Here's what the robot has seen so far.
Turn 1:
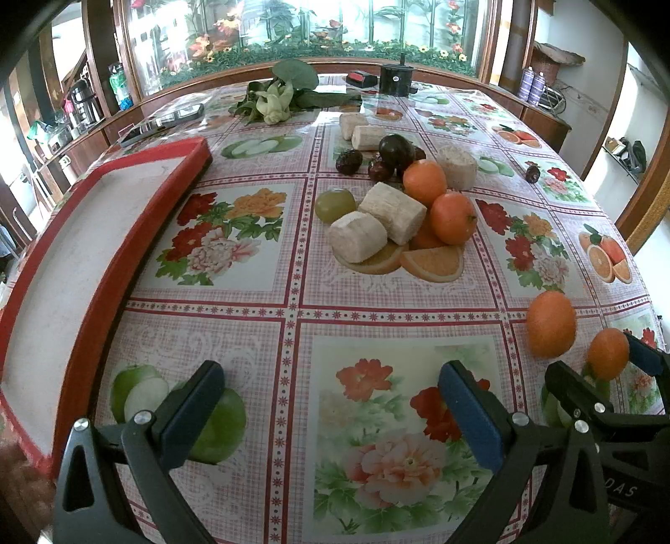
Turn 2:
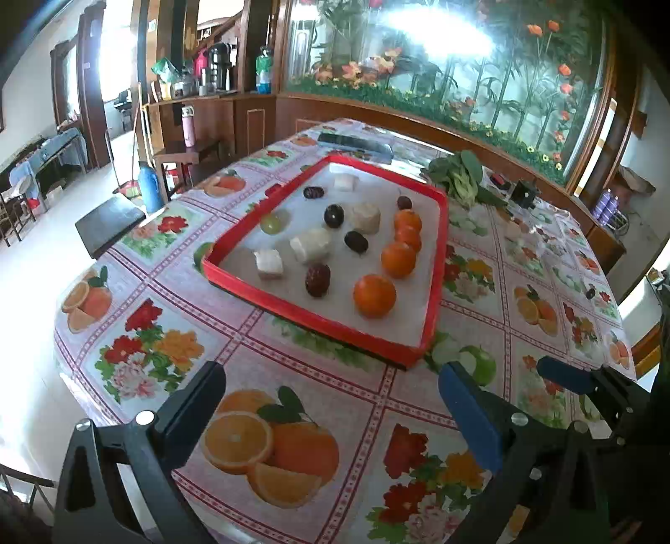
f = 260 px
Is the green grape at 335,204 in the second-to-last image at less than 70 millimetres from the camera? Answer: no
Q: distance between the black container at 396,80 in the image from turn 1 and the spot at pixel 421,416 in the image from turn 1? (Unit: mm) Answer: roughly 484 millimetres
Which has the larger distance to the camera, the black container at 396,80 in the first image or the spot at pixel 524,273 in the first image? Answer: the black container at 396,80 in the first image
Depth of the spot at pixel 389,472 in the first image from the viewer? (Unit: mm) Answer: roughly 86 millimetres
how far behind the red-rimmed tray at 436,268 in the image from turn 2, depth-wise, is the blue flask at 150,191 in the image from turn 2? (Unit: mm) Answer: roughly 1078 millimetres
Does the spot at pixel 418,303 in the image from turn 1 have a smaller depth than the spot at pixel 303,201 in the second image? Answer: yes
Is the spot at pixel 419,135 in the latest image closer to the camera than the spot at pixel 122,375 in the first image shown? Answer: no
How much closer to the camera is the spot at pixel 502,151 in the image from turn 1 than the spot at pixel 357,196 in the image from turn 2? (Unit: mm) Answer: 108 millimetres
